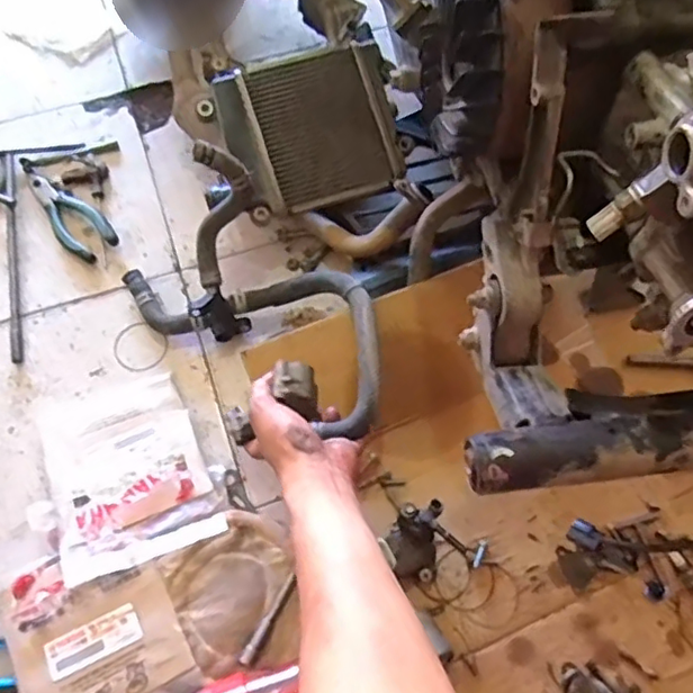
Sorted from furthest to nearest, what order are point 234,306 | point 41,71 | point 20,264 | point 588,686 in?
point 41,71
point 20,264
point 234,306
point 588,686

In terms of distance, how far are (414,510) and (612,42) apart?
1.351ft

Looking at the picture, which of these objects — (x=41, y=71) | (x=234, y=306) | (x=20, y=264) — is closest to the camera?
(x=234, y=306)

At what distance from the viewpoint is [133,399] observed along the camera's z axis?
2.325 ft

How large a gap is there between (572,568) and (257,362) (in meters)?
0.377

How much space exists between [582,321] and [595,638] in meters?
0.343

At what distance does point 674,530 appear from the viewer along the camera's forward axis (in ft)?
2.153

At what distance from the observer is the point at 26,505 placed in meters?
0.669

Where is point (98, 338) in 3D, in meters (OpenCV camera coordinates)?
(-0.288, -0.010, 0.752)

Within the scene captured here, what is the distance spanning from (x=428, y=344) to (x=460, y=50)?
1.133 feet

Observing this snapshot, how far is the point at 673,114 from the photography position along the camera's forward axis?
33.5 centimetres

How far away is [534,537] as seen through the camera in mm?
658

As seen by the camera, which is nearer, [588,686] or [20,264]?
[588,686]

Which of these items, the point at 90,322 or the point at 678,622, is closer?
the point at 678,622

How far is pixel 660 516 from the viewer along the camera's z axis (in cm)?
66.2

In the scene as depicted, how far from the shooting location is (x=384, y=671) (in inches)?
12.71

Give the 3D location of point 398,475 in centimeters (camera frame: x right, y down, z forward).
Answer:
(5.5, 13.5, 68.1)

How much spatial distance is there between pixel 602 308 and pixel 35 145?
0.767 meters

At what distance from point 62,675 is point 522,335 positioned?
19.92 inches

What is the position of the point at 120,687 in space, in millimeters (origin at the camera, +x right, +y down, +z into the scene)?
(-203, 307, 584)

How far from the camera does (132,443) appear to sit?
2.237 ft

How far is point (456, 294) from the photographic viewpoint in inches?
26.90

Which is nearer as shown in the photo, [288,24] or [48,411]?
[48,411]
